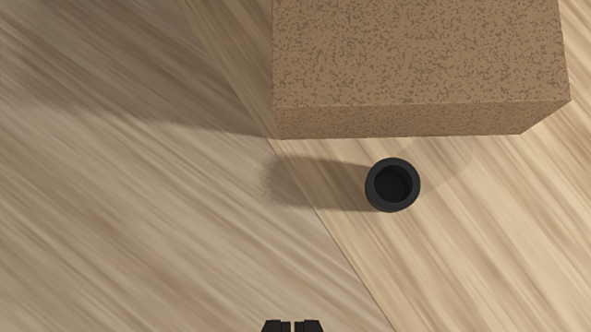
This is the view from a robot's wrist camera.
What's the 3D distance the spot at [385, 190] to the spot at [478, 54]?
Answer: approx. 96 mm
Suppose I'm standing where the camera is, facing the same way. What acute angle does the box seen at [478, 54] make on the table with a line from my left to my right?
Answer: approx. 1 deg
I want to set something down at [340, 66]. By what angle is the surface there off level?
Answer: approx. 0 deg
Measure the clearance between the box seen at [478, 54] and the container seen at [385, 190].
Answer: approx. 19 mm
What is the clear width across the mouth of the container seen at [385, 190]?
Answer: approx. 22 mm
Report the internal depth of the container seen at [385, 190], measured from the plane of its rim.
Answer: approx. 21 mm
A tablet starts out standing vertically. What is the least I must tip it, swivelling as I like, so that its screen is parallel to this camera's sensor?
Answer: approx. 78 deg
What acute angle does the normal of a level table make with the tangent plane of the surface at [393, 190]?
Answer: approx. 90 deg
